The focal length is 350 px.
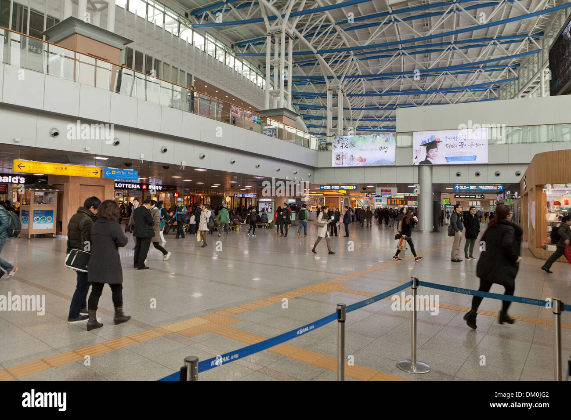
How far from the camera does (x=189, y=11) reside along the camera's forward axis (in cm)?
3169

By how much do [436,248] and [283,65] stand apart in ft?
63.0

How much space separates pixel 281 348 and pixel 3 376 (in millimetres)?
2777

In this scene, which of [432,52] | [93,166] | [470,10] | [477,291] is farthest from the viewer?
[432,52]

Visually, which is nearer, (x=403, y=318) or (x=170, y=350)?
(x=170, y=350)

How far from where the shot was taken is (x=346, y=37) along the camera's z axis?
3575 centimetres

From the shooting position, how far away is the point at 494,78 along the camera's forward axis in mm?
45469

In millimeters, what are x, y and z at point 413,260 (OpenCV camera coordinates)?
(4326, 1714, 11938)

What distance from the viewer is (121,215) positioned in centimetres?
3083

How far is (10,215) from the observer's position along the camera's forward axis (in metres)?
7.64

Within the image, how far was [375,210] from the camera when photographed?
60.0 meters

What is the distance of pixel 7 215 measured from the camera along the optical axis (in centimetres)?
739

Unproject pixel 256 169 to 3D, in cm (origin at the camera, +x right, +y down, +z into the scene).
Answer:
(-183, -256, 2253)

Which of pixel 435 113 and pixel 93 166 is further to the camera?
pixel 435 113

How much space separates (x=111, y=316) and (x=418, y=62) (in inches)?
1765

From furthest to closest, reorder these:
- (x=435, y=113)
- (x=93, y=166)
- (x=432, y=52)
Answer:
(x=432, y=52)
(x=435, y=113)
(x=93, y=166)

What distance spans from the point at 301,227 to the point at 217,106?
11354mm

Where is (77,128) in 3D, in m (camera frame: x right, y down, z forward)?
(-7.80, -3.04, 13.27)

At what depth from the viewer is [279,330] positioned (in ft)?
15.8

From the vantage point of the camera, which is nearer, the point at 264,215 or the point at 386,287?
the point at 386,287

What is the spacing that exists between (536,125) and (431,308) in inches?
938

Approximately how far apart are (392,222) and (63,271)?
33.8 m

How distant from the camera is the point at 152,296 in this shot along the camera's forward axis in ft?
21.7
